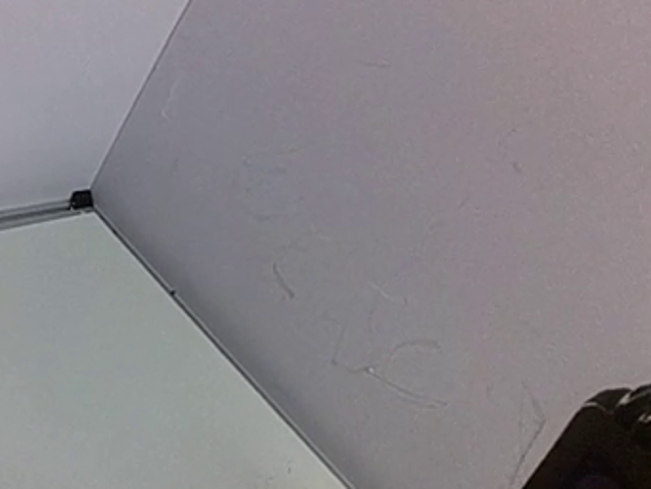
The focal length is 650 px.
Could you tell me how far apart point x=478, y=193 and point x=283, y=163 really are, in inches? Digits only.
8.8
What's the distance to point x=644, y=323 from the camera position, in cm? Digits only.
58.4
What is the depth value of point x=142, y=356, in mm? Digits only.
681
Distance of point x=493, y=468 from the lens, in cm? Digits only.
66.9
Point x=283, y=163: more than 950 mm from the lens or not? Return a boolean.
False
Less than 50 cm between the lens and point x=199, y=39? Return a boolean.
False
